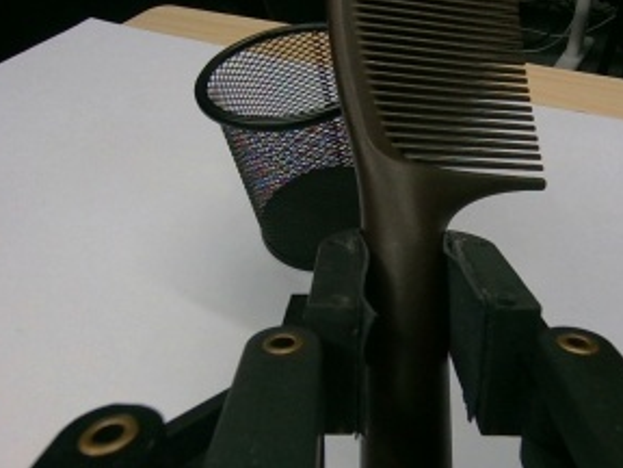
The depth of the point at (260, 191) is 233 mm.
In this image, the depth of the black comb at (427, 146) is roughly 89 mm.
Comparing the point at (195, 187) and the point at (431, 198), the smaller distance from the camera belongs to the point at (431, 198).
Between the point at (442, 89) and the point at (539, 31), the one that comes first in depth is the point at (442, 89).
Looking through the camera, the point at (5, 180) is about 378 mm away.
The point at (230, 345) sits 238 mm from the camera.
